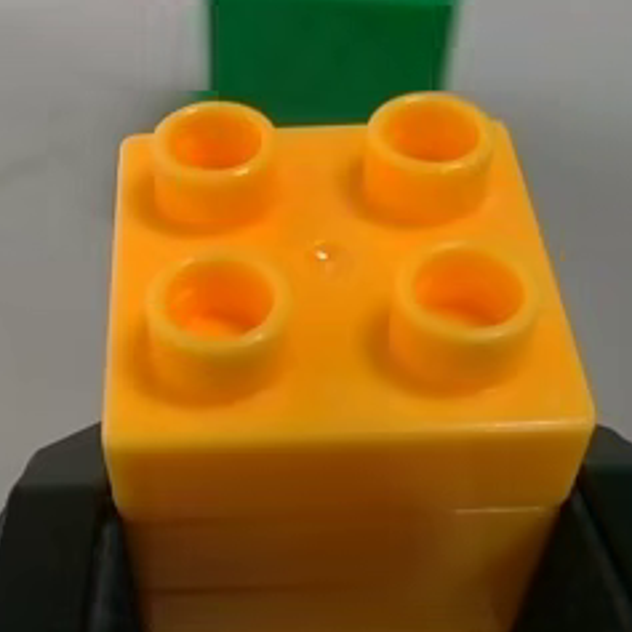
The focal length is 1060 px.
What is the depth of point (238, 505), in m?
0.08
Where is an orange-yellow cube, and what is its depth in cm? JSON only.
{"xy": [340, 393], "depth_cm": 7.3}
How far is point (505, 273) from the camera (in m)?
0.08
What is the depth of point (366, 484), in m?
0.07
